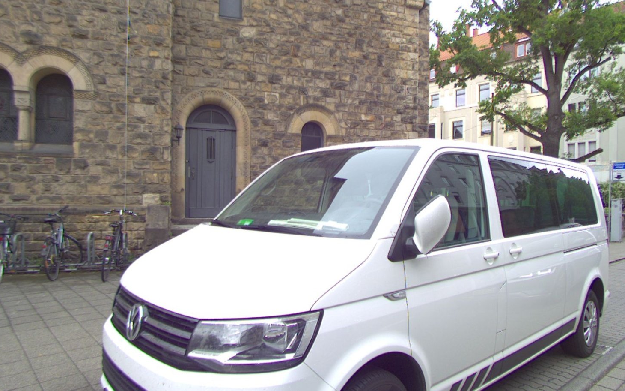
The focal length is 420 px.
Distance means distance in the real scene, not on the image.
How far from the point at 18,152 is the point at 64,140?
2.86ft

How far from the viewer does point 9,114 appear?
8405mm

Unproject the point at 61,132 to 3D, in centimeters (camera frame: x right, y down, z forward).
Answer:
(-517, -124, 870)

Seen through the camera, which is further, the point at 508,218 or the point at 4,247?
the point at 4,247

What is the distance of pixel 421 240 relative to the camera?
10.5 feet

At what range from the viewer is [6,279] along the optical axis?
22.5 ft

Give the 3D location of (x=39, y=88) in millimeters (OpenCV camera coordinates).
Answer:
(-5586, -2095, 8643)

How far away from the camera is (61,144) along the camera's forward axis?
28.3 ft

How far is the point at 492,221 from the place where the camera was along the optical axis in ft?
9.53

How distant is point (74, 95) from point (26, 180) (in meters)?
1.84

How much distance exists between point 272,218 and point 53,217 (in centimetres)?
619

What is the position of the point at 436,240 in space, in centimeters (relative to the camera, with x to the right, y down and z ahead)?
(92, 33, 320)

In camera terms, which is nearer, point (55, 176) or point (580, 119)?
point (55, 176)

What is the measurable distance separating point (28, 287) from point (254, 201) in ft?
16.2

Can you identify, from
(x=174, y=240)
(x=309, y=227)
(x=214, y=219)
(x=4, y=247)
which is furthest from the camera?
(x=4, y=247)

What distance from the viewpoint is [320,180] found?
4088 millimetres

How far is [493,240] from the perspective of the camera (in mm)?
2857

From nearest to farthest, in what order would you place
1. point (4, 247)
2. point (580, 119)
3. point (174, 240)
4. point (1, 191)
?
point (174, 240), point (4, 247), point (1, 191), point (580, 119)

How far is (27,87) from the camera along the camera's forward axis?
819 cm

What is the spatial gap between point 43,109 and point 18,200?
1.85 metres

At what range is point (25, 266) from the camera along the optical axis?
7.47 m

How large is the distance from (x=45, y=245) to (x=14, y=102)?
3229 millimetres

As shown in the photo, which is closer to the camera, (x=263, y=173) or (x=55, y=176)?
(x=263, y=173)
